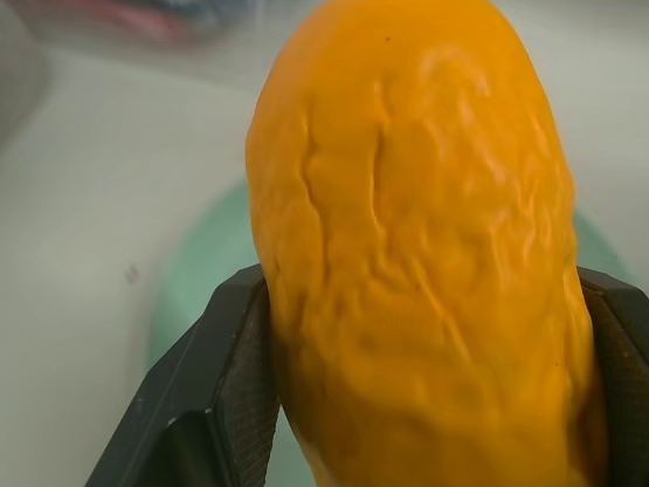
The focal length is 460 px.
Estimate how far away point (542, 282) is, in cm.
6.5
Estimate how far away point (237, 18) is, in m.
0.305
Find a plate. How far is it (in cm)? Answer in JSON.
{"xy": [186, 295], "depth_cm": 18.1}
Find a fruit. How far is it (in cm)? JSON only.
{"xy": [420, 258], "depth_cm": 6.2}
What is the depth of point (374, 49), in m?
0.067
